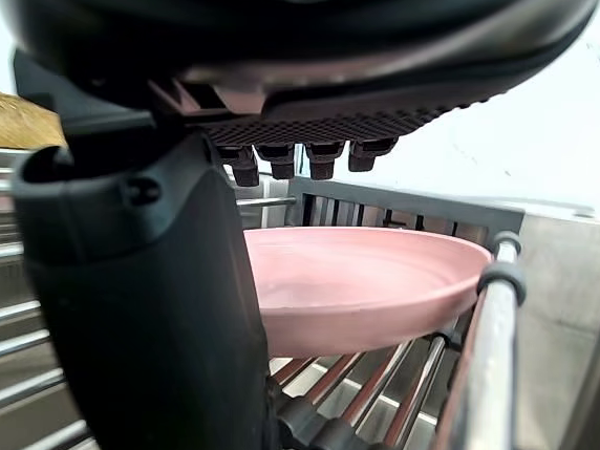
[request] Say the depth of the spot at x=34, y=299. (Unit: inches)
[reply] Roughly 7.7 in.
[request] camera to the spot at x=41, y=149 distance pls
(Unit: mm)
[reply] Around 50 mm.
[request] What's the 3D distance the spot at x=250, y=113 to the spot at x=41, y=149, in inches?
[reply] Roughly 1.4 in in a straight line.
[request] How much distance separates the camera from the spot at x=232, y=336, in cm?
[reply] 6.1 cm from the camera.
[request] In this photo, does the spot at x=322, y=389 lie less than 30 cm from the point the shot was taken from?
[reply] Yes.
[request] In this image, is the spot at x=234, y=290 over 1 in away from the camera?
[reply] Yes.
